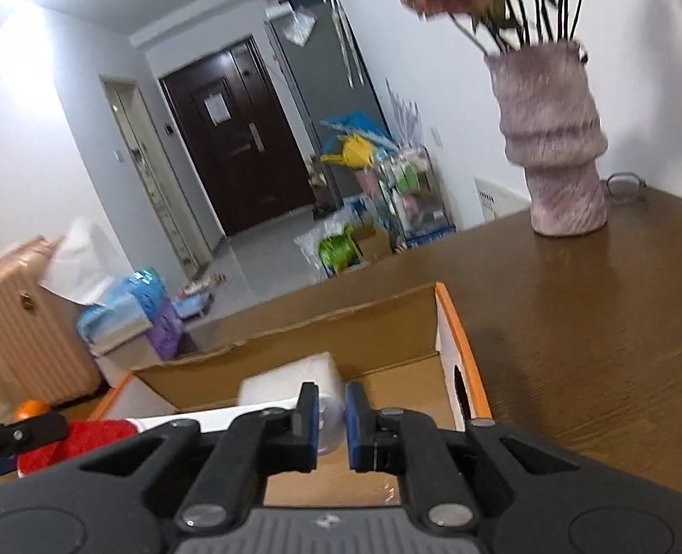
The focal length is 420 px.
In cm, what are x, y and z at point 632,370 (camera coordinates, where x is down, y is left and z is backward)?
(6.7, -22.0, -25.3)

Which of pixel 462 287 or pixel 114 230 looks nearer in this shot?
pixel 462 287

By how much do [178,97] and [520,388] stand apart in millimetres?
4839

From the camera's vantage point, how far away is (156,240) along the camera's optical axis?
3.183 meters

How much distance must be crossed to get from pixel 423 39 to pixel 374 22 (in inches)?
27.64

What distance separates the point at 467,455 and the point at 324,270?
257.5 cm

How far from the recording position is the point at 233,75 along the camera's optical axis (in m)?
4.156

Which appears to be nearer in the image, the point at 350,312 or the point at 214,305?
the point at 350,312

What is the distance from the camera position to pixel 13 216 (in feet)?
7.693

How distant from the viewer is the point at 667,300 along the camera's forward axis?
296 millimetres

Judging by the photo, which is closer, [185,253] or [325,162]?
[325,162]

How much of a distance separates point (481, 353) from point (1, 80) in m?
3.383

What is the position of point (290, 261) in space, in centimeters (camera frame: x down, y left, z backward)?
(-12.8, 41.3, -344.7)

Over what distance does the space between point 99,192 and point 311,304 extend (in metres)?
2.540

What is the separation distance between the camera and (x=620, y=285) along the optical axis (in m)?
0.347

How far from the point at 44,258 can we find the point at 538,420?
60.7cm

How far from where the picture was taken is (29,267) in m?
0.451

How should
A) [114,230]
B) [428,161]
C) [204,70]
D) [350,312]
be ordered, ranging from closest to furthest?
[350,312]
[428,161]
[114,230]
[204,70]

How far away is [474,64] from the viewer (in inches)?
41.67

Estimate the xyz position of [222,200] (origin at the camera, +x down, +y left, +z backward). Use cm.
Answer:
(-88.1, 134.9, -462.2)

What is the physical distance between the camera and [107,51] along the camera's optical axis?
305.6cm

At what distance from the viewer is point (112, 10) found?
2800 mm

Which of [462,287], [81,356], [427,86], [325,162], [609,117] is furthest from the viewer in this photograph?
[325,162]
